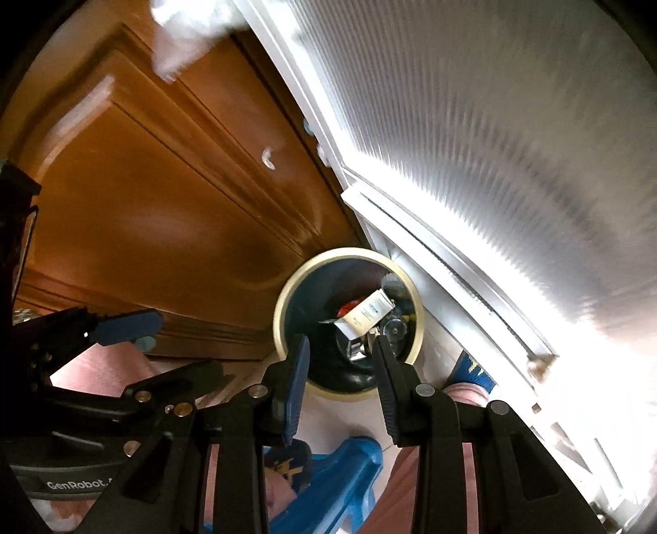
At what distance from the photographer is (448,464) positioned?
1.75 inches

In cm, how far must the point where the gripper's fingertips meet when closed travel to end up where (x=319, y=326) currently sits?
42.7

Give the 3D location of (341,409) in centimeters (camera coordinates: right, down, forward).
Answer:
(1.1, 30.8, 55.6)

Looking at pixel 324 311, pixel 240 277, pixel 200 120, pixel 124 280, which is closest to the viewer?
pixel 200 120

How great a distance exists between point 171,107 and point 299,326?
0.43m

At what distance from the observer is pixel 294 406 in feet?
0.26

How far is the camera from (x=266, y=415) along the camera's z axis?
0.07 m

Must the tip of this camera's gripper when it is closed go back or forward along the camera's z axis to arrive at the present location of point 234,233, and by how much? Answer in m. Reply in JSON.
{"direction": "forward", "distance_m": 0.141}

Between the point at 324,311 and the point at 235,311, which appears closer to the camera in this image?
the point at 235,311

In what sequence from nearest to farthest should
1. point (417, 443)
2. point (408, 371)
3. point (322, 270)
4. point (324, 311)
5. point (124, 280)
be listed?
1. point (417, 443)
2. point (408, 371)
3. point (124, 280)
4. point (322, 270)
5. point (324, 311)

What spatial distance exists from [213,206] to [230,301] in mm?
185

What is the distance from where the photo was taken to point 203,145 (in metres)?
0.16

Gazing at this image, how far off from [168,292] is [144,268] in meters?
0.06

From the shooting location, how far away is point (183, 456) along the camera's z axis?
0.146 feet

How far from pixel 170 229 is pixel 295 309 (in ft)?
0.95

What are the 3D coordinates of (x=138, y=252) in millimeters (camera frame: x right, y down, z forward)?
(-199, -29, 195)

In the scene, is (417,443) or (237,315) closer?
(417,443)

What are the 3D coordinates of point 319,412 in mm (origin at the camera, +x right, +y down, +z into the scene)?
(-43, 320, 564)

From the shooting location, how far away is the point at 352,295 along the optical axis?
1.706 ft

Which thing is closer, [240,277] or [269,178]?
[269,178]

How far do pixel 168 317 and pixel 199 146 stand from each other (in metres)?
0.24

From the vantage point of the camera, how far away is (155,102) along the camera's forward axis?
0.350 ft

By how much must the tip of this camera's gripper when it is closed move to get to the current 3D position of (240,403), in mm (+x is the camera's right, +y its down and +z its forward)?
(-31, 1, -62)

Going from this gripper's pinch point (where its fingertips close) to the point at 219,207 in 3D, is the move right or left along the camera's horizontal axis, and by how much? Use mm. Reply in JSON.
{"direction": "left", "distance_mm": 120}

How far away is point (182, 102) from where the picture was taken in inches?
4.80

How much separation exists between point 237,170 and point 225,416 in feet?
0.70

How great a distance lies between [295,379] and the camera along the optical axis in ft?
0.28
